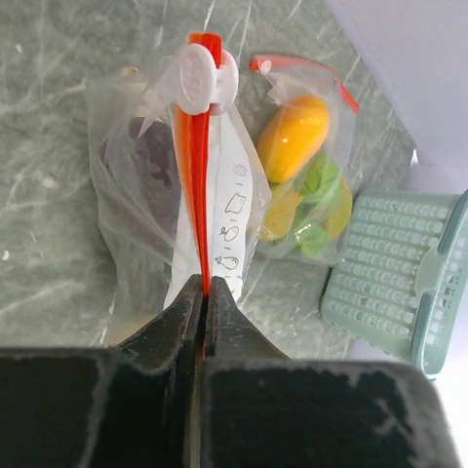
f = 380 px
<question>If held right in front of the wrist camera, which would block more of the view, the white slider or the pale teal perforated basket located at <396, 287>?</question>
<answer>the pale teal perforated basket</answer>
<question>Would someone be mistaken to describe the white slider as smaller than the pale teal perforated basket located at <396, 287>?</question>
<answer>no</answer>
